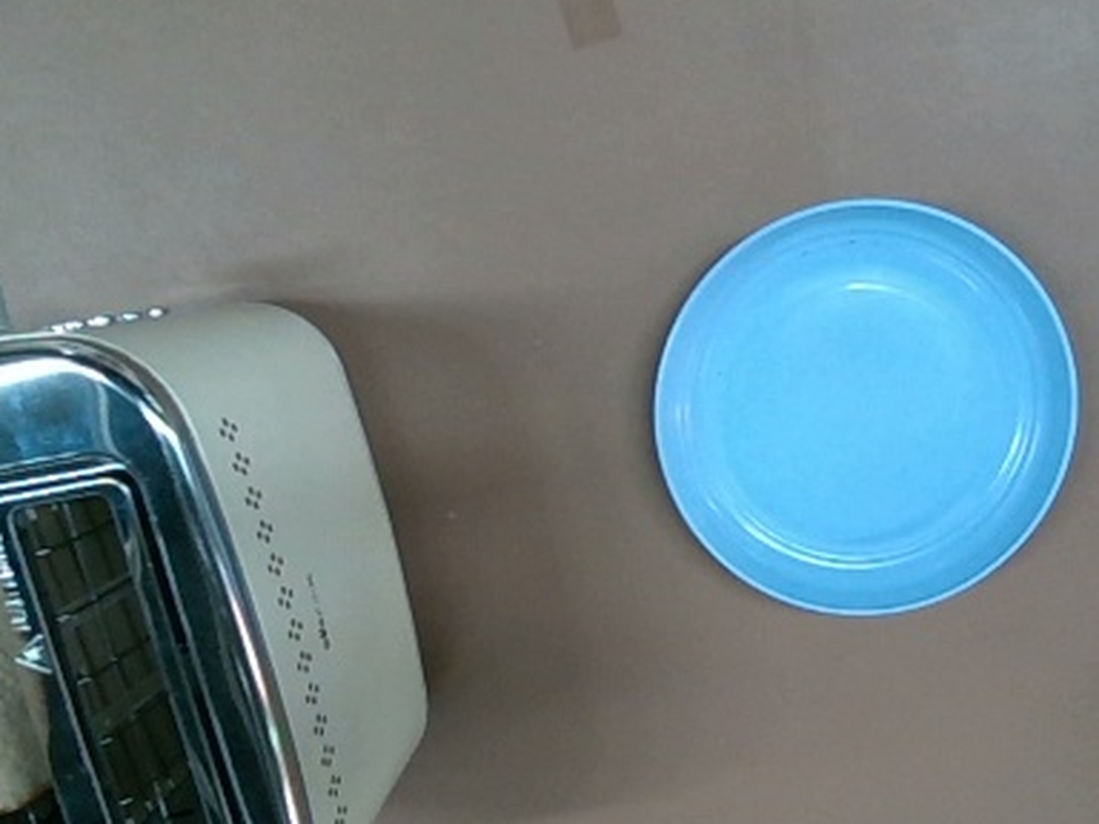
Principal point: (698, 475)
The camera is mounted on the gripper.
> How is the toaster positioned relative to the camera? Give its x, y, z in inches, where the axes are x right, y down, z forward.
-7.2, 0.0, 14.7
